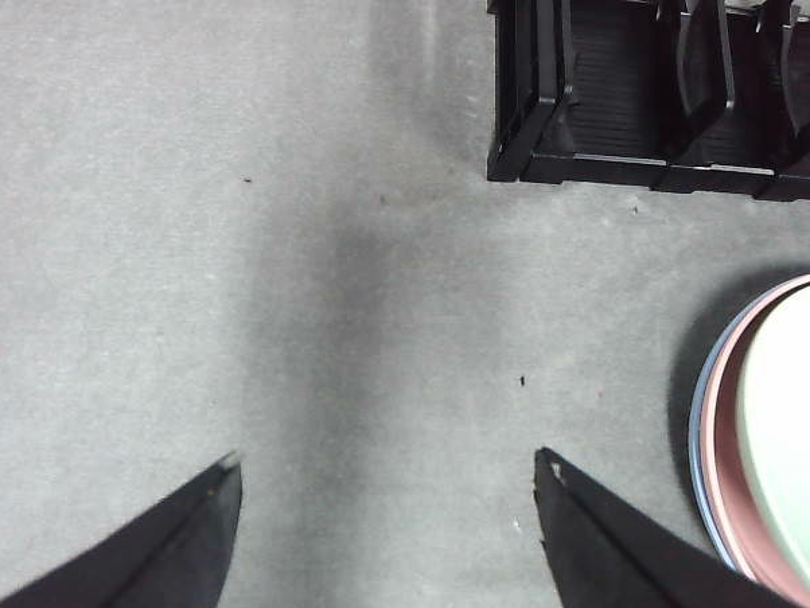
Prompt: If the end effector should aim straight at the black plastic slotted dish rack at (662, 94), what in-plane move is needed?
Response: right: 16.0 cm and up: 7.1 cm

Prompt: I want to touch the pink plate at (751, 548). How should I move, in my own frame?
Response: right: 17.8 cm, down: 14.0 cm and forward: 14.1 cm

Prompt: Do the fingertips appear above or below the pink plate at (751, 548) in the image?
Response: above

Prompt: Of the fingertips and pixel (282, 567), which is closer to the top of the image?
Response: the fingertips

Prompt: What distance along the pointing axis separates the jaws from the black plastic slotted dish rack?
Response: 28.2 cm

